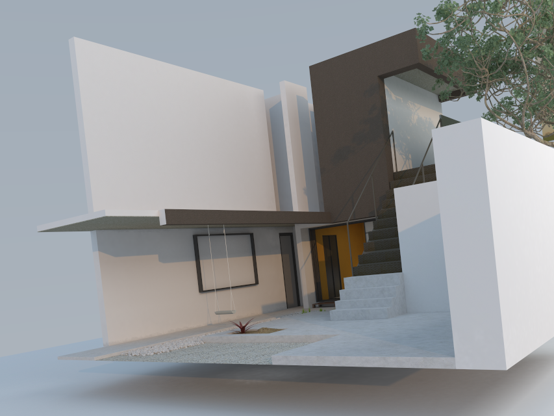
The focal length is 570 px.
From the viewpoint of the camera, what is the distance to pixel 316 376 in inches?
354

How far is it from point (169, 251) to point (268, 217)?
2.24 metres

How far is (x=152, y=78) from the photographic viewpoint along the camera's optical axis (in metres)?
12.6

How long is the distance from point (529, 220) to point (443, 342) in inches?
65.9

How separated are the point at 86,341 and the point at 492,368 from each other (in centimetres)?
1670

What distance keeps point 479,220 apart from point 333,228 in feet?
34.4

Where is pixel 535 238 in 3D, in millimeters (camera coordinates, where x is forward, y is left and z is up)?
(6494, -2950, -341)

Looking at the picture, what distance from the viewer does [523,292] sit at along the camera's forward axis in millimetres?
5888

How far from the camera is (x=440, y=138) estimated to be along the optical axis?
564 centimetres

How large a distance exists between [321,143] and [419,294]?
5.15 m

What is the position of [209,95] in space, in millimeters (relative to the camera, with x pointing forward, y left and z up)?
(13904, 1582, 2606)

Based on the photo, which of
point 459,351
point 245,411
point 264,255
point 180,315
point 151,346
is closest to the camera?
point 459,351

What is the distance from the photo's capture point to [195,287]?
12.6 metres

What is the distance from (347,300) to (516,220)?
15.5 ft

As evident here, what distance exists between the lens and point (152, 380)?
1028 centimetres

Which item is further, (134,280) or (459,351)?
(134,280)

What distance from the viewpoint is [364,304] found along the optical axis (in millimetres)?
10027

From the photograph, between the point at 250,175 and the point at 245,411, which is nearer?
the point at 245,411

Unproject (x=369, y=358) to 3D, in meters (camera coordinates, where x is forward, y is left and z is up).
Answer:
(6.06, -1.00, -1.62)

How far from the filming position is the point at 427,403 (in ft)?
21.8

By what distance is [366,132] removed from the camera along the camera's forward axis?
43.1ft

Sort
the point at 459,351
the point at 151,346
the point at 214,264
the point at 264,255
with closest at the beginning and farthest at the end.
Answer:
1. the point at 459,351
2. the point at 151,346
3. the point at 214,264
4. the point at 264,255

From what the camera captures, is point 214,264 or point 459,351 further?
point 214,264
